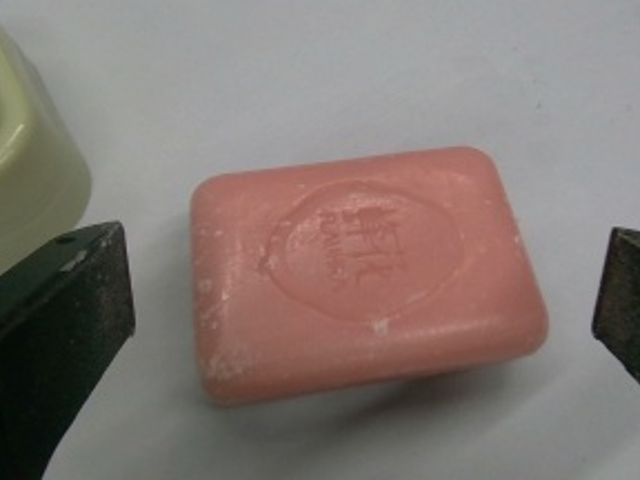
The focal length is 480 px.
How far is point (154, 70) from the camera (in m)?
0.167
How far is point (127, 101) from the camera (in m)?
0.160
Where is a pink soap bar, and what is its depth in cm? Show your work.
Position in the image: (363, 281)
Edge pixels: (193, 294), (523, 249)
Size in the image = √((523 − 193)² + (294 − 249)²) = 333 px
True size ≈ 7.3 cm
Depth = focal length × true size / size in the image = 480 × 7.3 / 333 = 10.5 cm
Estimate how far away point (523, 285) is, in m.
0.104
